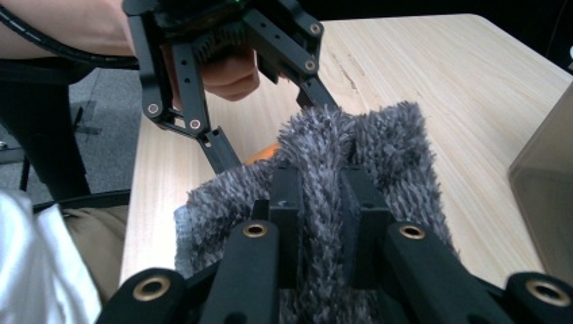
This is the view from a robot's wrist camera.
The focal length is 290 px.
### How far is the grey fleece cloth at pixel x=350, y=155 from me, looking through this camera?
0.094 meters.

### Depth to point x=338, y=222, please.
0.083 meters.

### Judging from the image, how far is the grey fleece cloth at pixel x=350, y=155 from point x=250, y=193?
0.034 meters.

